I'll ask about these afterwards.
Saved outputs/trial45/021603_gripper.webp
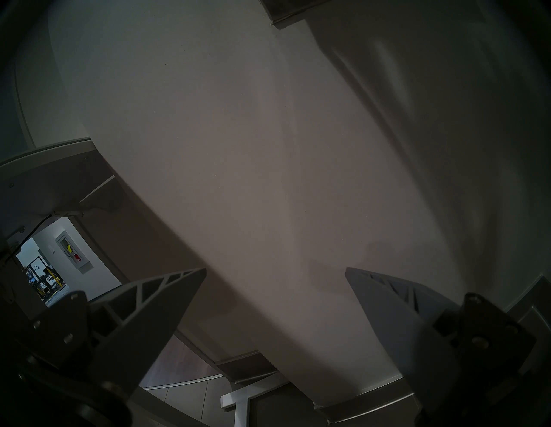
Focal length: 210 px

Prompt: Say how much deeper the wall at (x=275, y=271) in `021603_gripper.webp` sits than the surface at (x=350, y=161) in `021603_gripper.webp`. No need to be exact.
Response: 66 mm

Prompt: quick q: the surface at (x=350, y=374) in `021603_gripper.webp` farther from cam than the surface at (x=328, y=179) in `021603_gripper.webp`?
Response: Yes

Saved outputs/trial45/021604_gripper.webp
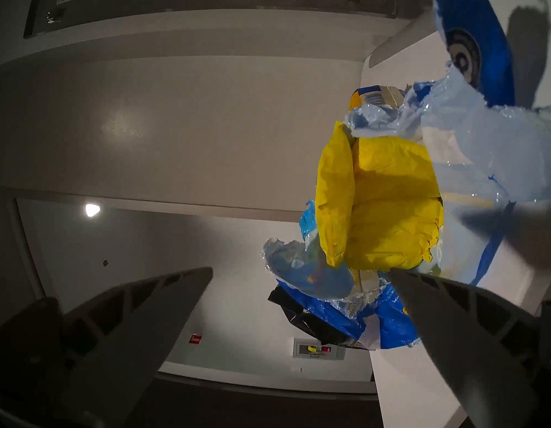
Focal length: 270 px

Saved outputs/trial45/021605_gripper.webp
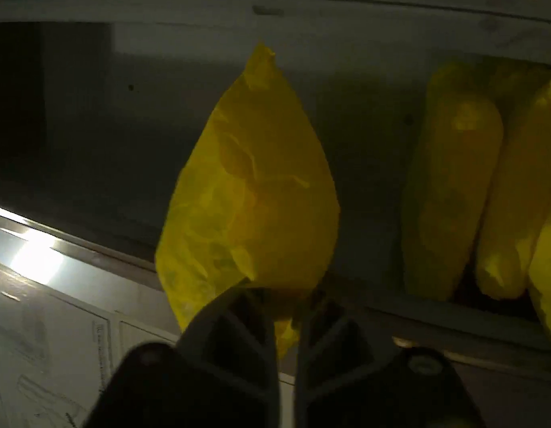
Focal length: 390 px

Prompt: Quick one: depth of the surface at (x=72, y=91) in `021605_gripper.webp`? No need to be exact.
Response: 283 mm

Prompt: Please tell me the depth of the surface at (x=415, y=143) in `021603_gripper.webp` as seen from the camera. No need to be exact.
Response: 267 mm

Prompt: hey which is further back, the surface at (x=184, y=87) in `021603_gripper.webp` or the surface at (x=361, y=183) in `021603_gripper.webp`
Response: The surface at (x=361, y=183) in `021603_gripper.webp`

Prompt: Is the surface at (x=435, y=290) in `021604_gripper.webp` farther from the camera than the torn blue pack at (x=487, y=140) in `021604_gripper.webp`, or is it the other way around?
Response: The torn blue pack at (x=487, y=140) in `021604_gripper.webp`

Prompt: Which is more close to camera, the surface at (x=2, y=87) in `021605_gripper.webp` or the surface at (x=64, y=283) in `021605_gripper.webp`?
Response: The surface at (x=64, y=283) in `021605_gripper.webp`

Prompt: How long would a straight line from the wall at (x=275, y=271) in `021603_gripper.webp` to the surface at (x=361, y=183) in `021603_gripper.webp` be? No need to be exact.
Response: 190 mm

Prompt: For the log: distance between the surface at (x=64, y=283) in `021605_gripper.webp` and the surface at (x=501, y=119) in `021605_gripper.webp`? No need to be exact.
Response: 231 mm

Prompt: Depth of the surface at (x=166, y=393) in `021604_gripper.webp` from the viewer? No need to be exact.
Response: 1145 mm

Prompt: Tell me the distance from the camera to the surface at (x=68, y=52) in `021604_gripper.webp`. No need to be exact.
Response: 544 mm

